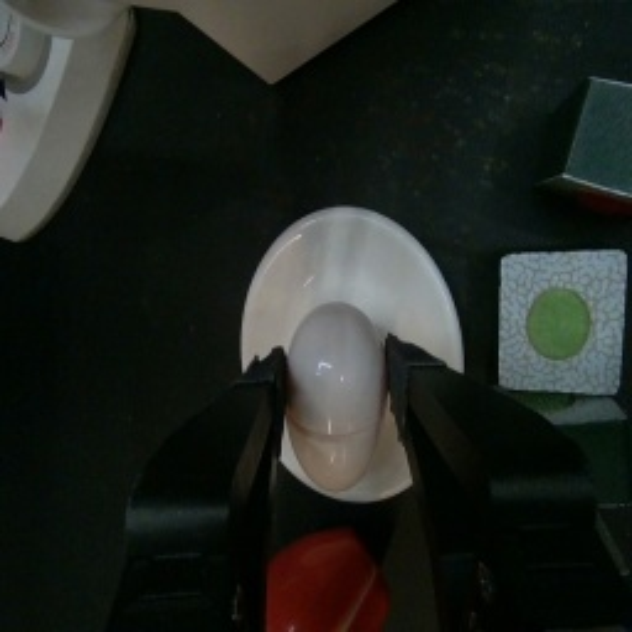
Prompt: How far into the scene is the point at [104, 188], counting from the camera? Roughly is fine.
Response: 26 cm

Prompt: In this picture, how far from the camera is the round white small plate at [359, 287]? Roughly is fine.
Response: 19 cm

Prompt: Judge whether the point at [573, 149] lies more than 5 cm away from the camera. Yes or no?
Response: yes

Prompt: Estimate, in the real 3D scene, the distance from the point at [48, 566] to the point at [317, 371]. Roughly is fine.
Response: 34 cm

